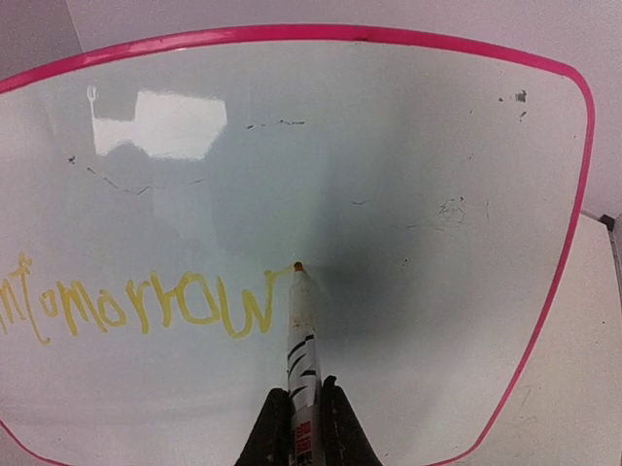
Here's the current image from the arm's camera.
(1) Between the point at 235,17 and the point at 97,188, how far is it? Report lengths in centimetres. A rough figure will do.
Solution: 45 centimetres
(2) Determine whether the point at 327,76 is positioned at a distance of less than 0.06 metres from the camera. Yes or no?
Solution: No
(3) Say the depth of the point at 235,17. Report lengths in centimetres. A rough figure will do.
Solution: 43 centimetres
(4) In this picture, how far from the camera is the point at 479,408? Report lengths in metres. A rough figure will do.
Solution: 0.20 metres
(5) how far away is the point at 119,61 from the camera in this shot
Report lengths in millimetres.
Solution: 97 millimetres
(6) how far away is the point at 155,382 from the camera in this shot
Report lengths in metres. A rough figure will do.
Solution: 0.16 metres
